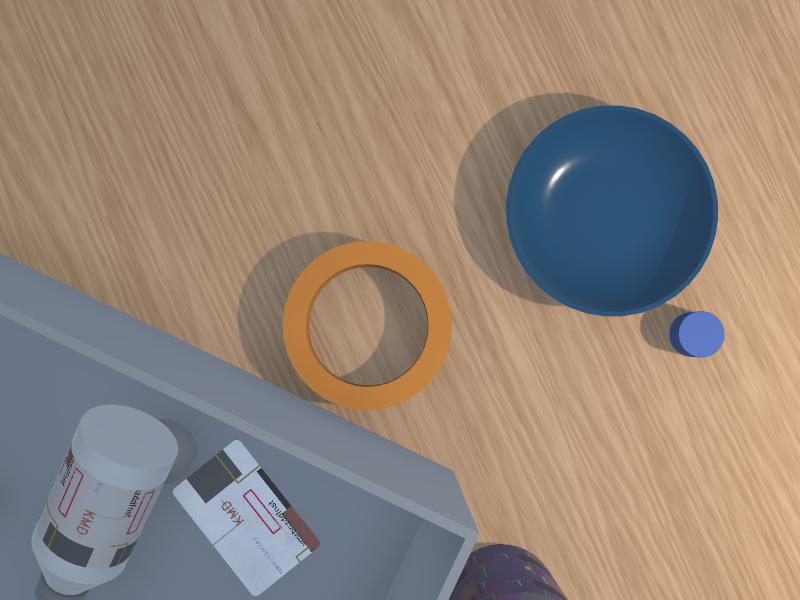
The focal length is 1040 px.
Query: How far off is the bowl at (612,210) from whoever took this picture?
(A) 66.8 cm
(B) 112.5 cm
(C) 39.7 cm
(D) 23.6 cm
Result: A
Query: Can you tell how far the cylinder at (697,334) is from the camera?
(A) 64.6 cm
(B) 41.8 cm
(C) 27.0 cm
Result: A
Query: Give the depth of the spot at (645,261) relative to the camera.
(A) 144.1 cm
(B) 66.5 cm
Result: B
